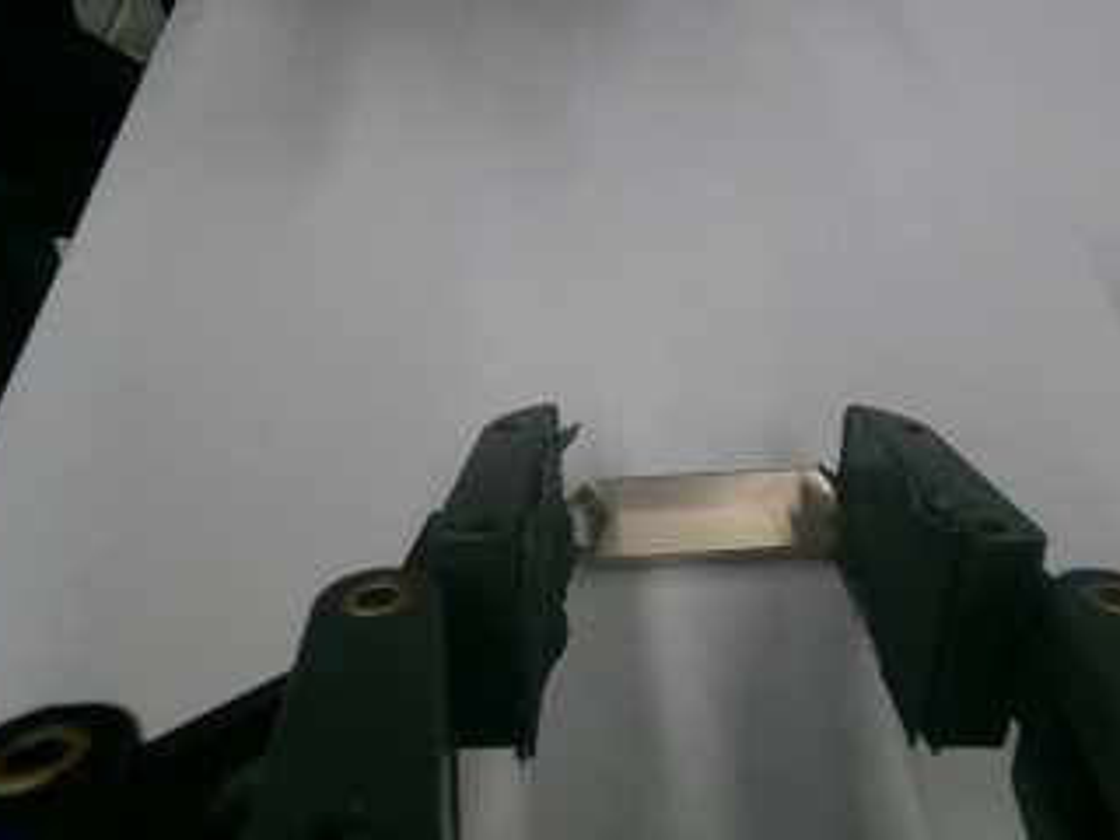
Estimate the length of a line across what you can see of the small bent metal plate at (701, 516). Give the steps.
Real span ≈ 1.3 cm
Edges: (702, 475), (706, 562)
Apparent span = √((706 - 702)² + (562 - 475)²) = 87 px
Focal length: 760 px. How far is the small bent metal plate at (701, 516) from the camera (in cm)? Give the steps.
Distance from the camera = focal length × real span / apparent span = 760 × 1.3 / 87 = 11.4 cm
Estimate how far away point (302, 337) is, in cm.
12.9
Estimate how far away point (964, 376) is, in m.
0.125
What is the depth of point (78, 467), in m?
0.117
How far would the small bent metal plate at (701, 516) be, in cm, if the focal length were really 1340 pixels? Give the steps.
Distance from the camera = focal length × real span / apparent span = 1340 × 1.3 / 87 = 20.0 cm
